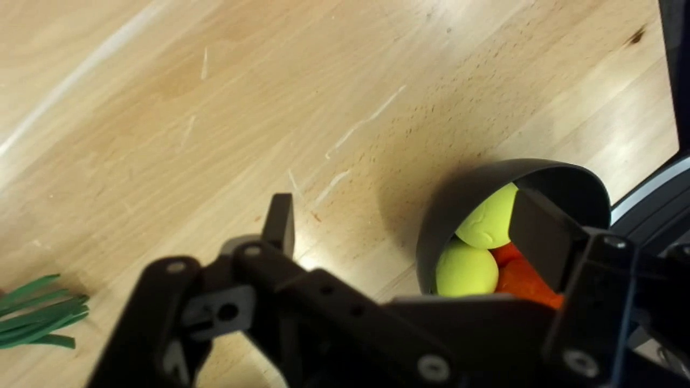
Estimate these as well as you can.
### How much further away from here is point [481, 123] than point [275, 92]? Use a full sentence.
The camera's distance to point [481, 123] is greater than its distance to point [275, 92] by 5.8 cm.

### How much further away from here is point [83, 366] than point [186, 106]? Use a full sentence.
The camera's distance to point [83, 366] is greater than its distance to point [186, 106] by 4.0 cm.

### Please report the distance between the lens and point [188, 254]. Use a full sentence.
From the lens, point [188, 254] is about 27.9 cm away.

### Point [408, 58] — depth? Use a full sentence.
From the lens, point [408, 58] is about 27.8 cm away.

